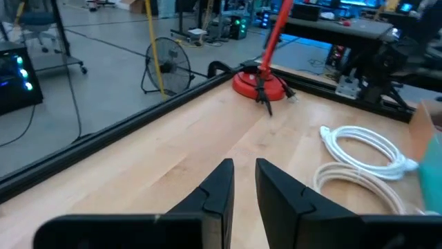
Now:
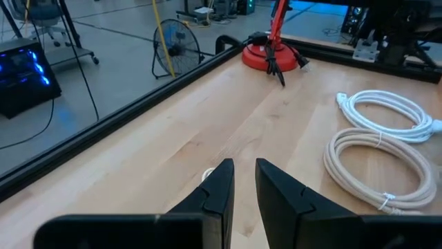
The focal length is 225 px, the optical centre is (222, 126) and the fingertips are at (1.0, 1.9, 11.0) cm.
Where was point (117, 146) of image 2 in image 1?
[102, 166]
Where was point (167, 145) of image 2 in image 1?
[154, 168]
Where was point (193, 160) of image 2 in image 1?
[179, 186]
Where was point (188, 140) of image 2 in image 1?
[176, 164]
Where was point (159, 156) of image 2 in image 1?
[145, 179]
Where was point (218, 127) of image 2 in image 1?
[206, 153]
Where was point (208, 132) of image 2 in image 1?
[196, 157]
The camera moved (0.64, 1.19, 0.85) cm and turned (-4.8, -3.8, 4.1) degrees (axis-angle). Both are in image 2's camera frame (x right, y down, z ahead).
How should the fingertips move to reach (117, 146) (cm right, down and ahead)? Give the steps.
Same point in image 1: (102, 166)
Lens distortion: small
Corrected for the turn = (102, 166) rotated by (4.8, 3.8, -4.1) degrees = (124, 153)
Shift in x = 124 − 117 = 7 px, too small to triangulate
Depth by eye ≈ 32.3 cm
Right of the camera ≈ -15.3 cm
Down from the camera ≈ 2.9 cm
From the fingertips = (right, down, depth) − fingertips = (-15.3, 2.9, 32.3) − (1.0, 1.9, 11.0) = (-16.3, 1.0, 21.3) cm
Between the fingers? no
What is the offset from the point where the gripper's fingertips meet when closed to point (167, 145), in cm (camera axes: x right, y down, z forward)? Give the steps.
Same point in image 1: (154, 168)
Lens distortion: small
Corrected for the turn = (154, 168) rotated by (4.8, 3.8, -4.1) degrees = (173, 152)
Shift in y = 152 − 145 = 7 px, too small to triangulate
Depth by eye ≈ 32.8 cm
Right of the camera = (x − centre x) × depth / focal length = (167 − 222) × 32.8 / 225 = -8.0 cm
Down from the camera = (y − centre y) × depth / focal length = (145 − 126) × 32.8 / 225 = 2.8 cm
From the fingertips = (right, down, depth) − fingertips = (-8.0, 2.8, 32.8) − (1.0, 1.9, 11.0) = (-9.0, 0.9, 21.8) cm
Between the fingers? no
